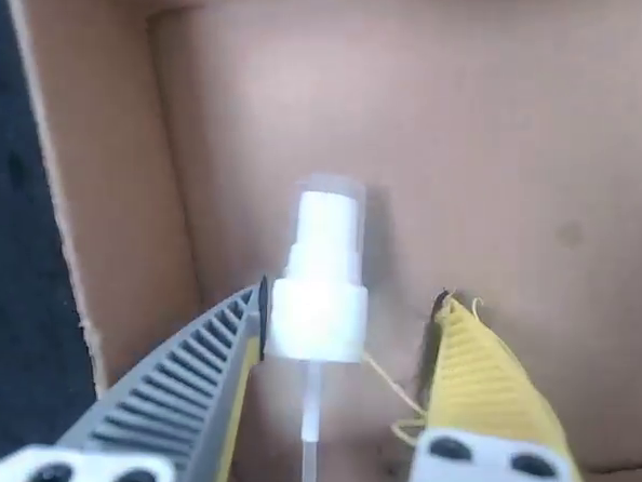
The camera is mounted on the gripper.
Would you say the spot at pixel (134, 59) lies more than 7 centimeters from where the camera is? yes
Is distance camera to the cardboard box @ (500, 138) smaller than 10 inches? yes
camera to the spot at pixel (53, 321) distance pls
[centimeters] 13.5 centimeters
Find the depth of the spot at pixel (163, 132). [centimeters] 12.7 centimeters
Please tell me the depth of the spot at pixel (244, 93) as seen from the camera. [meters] 0.123 meters
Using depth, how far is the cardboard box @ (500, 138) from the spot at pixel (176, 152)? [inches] 3.2 inches
